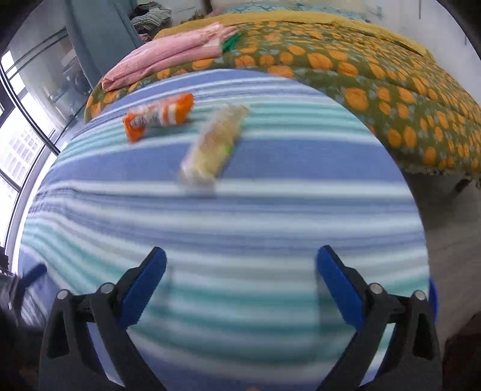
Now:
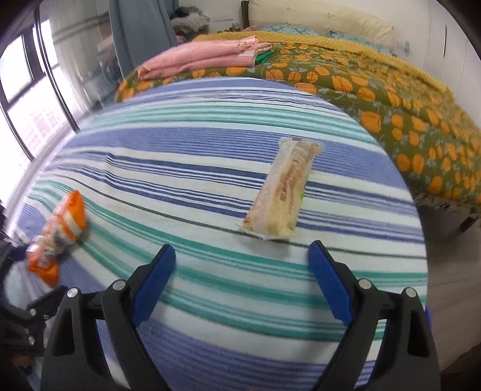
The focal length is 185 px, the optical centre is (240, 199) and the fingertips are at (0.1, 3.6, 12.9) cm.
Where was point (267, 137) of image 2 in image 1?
[245, 141]
